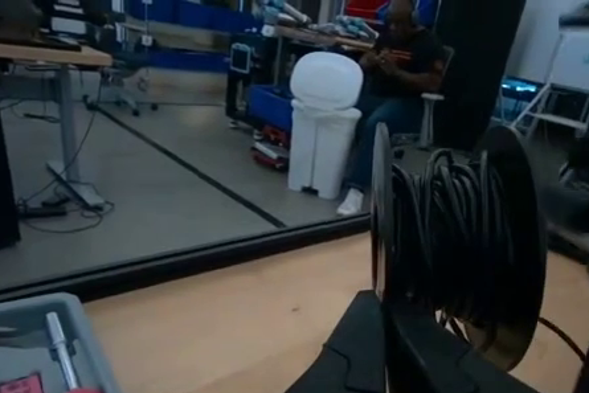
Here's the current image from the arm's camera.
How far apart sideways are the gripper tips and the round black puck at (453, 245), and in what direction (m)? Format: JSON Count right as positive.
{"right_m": 0.019}

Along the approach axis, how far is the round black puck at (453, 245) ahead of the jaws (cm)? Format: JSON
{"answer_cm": 1.5}

